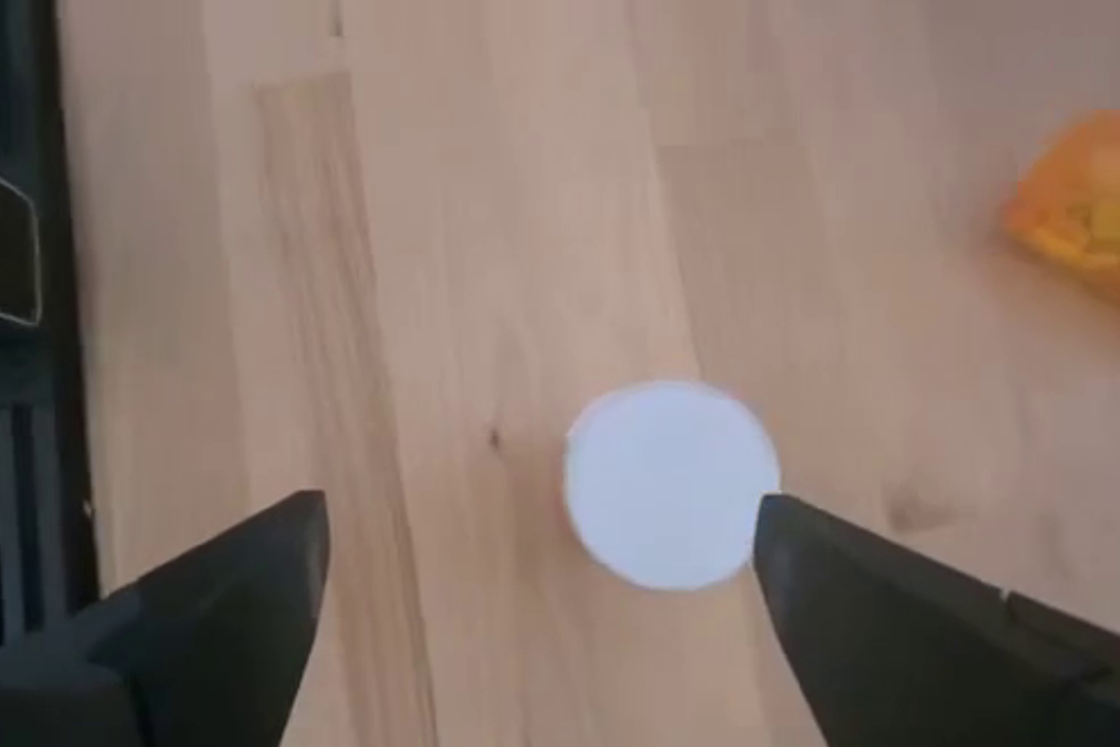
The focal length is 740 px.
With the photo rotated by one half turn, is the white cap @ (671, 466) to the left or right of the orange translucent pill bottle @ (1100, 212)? right
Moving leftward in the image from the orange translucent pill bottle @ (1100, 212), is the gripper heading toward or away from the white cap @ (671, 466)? toward
